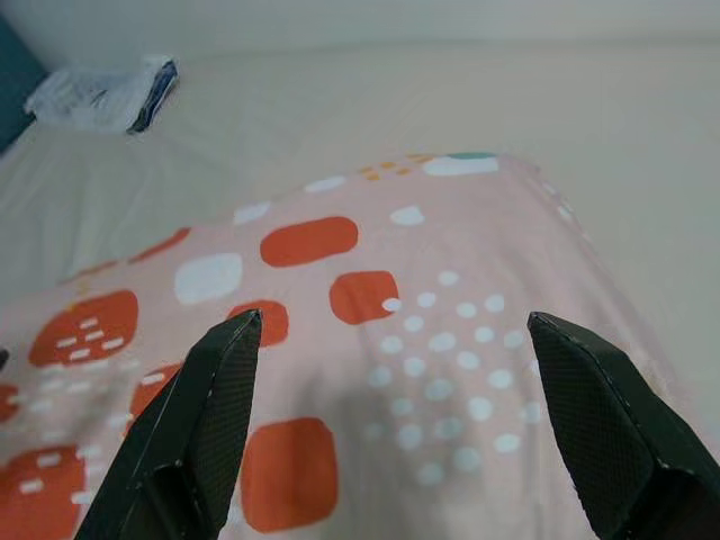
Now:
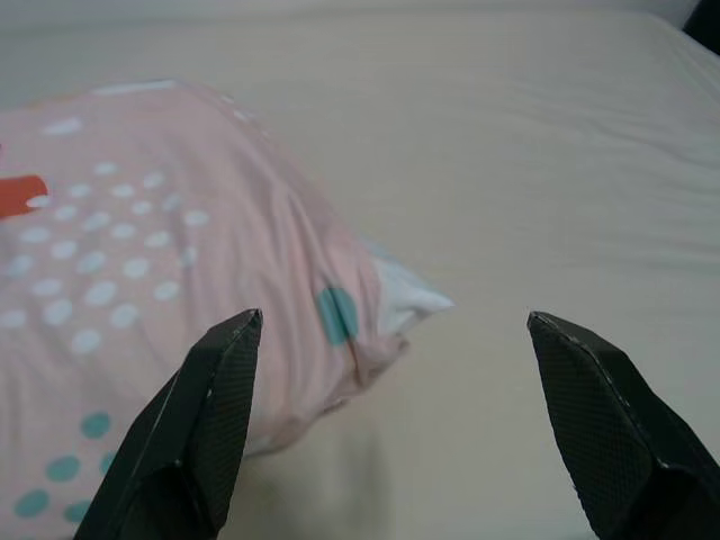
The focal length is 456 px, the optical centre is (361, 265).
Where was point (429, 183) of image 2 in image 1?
out of view
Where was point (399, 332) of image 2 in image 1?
out of view
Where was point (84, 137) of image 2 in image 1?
[427, 233]
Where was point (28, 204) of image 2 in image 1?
[384, 306]
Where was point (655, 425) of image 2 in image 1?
on the gripper
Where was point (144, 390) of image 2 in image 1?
out of view
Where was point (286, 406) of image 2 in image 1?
out of view
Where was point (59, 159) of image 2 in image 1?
[406, 256]
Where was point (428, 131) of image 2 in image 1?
out of view
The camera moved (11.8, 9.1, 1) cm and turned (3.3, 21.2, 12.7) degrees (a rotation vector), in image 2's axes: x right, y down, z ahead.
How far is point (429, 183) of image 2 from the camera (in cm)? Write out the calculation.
In image 1: out of view, so can't triangulate
Depth by eye ≈ 54.5 cm
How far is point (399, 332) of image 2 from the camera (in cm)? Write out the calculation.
In image 1: out of view, so can't triangulate
Depth by eye ≈ 27.6 cm
